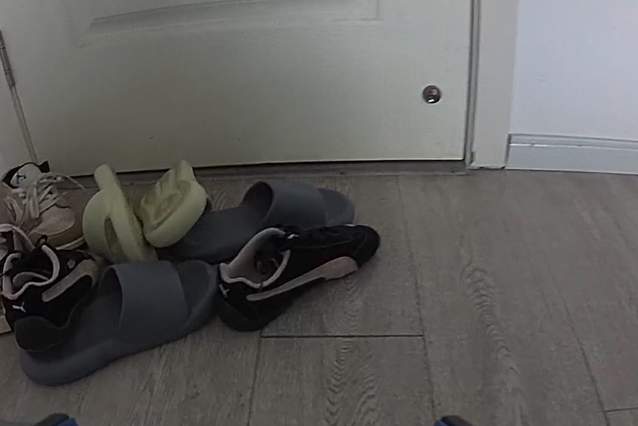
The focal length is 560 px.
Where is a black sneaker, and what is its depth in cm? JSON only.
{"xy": [284, 261], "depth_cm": 67.1}
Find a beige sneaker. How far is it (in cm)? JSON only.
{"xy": [31, 193], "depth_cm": 84.4}
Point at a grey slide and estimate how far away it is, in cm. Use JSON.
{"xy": [144, 305], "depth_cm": 64.9}
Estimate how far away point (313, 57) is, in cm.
83.3
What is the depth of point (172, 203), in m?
0.737
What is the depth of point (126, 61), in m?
0.868
